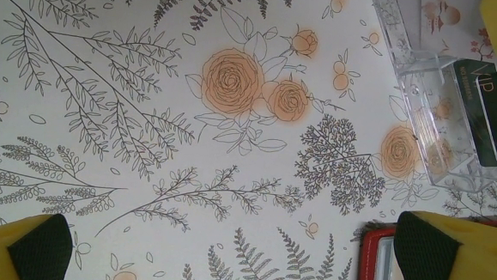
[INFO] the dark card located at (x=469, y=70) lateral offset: 17 centimeters right
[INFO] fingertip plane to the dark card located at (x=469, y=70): 15 centimeters
